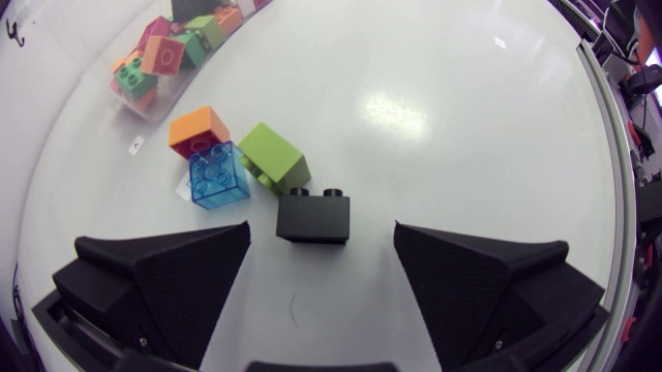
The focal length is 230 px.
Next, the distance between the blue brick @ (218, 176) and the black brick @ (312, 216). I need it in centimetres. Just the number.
6.2
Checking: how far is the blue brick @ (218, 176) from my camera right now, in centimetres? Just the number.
12.4
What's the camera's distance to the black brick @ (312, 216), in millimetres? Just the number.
99
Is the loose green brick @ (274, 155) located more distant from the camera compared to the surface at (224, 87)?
No
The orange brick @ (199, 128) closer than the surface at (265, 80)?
Yes
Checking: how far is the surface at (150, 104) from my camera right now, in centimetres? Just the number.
15.0
